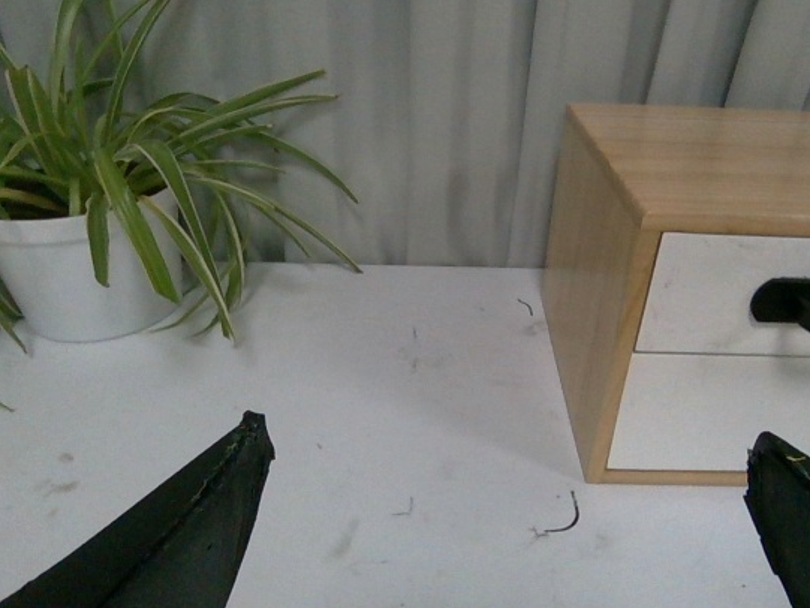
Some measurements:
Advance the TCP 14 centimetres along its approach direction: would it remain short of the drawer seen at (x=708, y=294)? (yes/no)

yes

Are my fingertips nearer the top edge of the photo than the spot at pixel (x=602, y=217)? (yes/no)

no

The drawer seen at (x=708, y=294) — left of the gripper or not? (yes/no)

no

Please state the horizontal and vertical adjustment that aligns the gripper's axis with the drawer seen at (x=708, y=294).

right by 14.2 centimetres, down by 9.8 centimetres

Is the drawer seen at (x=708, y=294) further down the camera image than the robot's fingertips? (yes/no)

no

